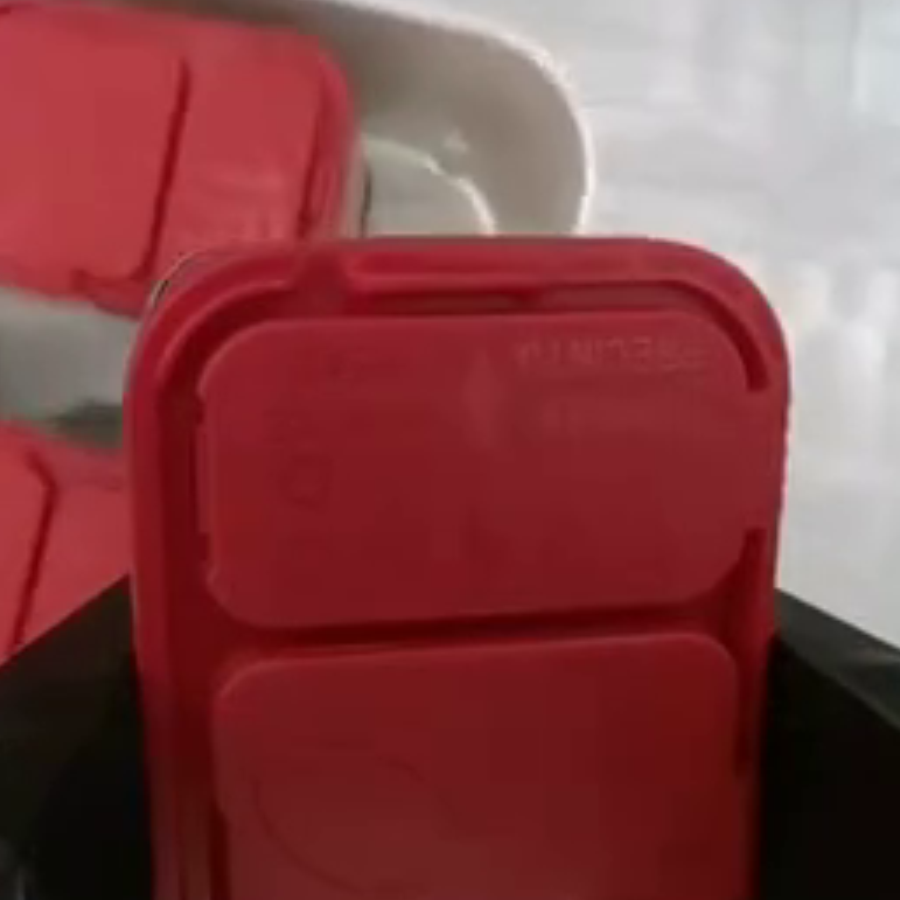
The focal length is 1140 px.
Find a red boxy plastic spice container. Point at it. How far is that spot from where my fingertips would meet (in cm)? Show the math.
Where the fingertips would meet: at (446, 606), depth ≈ 10.9 cm
Red boxy plastic spice container: at (450, 618), depth ≈ 8.1 cm
Ahead = object depth − fingertip depth = 8.1 − 10.9 = -2.8 cm
Right of the fingertips ≈ -0.2 cm
Down from the fingertips ≈ -0.4 cm
Total distance = √(ahead² + right² + down²) = √((-2.8)² + (-0.2)² + (-0.4)²) = 2.8 cm
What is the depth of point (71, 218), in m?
0.18
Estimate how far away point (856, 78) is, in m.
0.25
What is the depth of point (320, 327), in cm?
7.6
